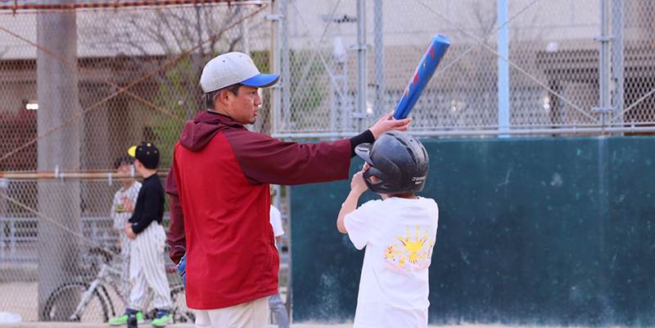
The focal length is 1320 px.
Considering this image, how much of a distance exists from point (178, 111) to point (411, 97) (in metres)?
7.48

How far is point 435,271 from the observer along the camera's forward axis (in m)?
11.9

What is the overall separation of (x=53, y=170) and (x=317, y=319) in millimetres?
3284

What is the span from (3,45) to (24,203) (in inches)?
64.9

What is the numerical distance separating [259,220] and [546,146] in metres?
6.10

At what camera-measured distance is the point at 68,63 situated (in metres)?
13.3

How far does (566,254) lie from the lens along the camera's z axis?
38.2 feet

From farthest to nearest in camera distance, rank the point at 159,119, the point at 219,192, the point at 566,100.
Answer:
the point at 159,119
the point at 566,100
the point at 219,192

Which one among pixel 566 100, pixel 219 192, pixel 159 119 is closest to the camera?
pixel 219 192

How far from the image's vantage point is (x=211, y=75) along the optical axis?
6.24m

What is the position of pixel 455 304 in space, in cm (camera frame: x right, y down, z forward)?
(115, 126, 1184)

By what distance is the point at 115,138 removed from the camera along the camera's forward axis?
45.0 feet

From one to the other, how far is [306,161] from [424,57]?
70 centimetres

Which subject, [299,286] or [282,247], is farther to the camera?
[282,247]

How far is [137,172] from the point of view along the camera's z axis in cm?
1299

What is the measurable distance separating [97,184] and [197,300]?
795 centimetres

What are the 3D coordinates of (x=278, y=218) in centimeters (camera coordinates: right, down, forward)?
(-43, 48, 1156)

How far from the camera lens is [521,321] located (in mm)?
11766

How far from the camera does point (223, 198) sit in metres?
5.96

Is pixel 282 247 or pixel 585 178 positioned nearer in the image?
pixel 585 178

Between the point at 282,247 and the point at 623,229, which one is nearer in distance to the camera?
the point at 623,229

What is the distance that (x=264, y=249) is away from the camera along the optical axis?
20.0 ft

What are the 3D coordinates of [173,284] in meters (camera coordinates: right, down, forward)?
(-1.66, 1.29, 14.21)
